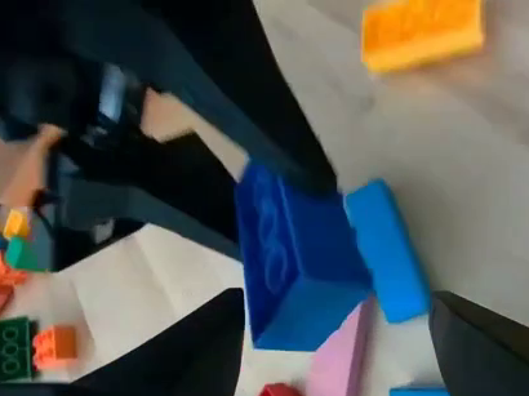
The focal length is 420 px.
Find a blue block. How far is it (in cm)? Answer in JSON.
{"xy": [306, 272], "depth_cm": 9.7}
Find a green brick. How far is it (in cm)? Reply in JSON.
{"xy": [19, 256], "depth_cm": 41.9}
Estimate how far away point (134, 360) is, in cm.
6.7
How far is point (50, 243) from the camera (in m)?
0.162
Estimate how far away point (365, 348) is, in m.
0.229
